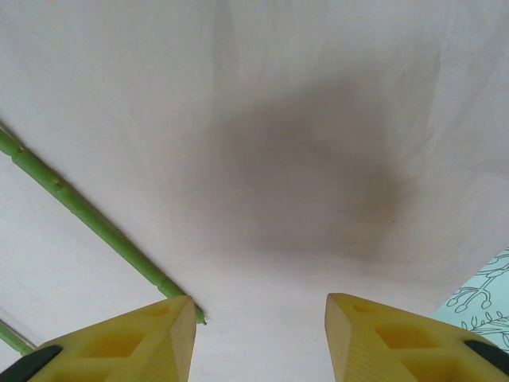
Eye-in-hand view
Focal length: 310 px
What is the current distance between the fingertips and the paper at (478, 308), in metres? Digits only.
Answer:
0.098
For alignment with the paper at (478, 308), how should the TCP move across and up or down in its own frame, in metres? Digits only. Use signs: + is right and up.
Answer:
0.091, -0.026
